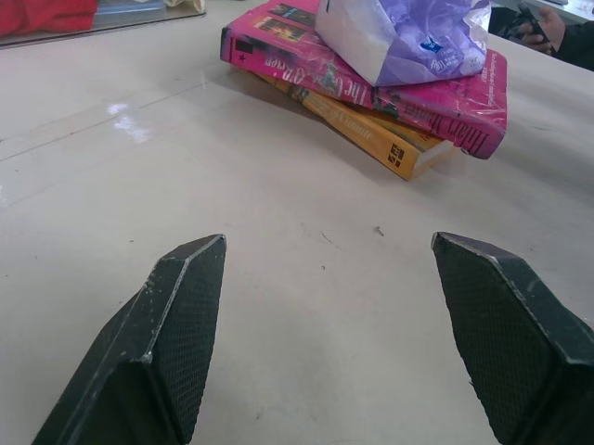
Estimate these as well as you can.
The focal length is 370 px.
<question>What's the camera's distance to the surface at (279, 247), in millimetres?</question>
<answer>Roughly 207 millimetres from the viewpoint.</answer>
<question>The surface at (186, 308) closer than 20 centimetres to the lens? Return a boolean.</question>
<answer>true</answer>
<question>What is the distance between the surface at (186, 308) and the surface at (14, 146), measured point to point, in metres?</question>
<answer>About 0.232 metres.</answer>
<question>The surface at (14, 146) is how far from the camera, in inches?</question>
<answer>I'd say 9.0 inches.</answer>
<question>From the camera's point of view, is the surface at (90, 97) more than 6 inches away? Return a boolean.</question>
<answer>true</answer>
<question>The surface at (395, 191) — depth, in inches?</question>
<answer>Estimated at 10.8 inches.</answer>
